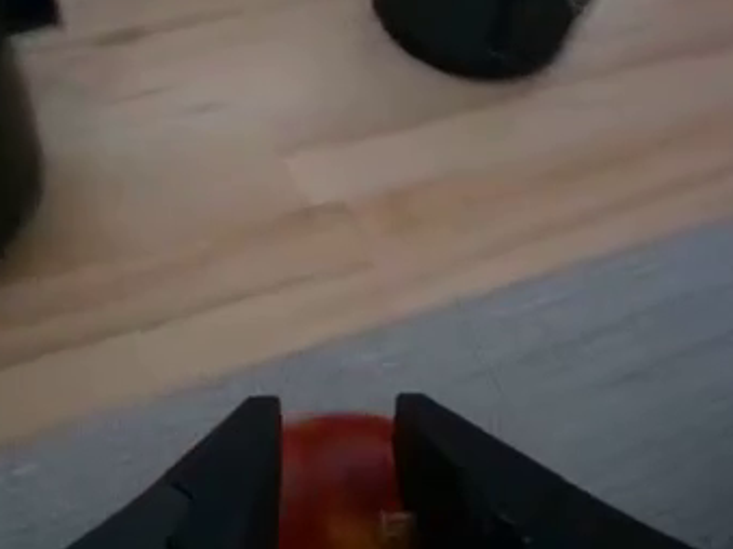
(1) Which is more close to camera, the spot at pixel (221, 331) or the spot at pixel (487, 228)?
Solution: It looks like the spot at pixel (221, 331) is nearer.
(2) What distance separates the spot at pixel (299, 238) from the spot at pixel (431, 191), in mm?
Solution: It comes to 52 mm.
(3) How far away does the spot at pixel (431, 191) sit from the point where this was shot, in mm?
Solution: About 253 mm.
(4) What's the depth to the spot at pixel (210, 206), in mm?
Solution: I'd estimate 231 mm.
(5) how far away is the spot at pixel (461, 61) from the camera in this shot
(in mm)
Solution: 274 mm.
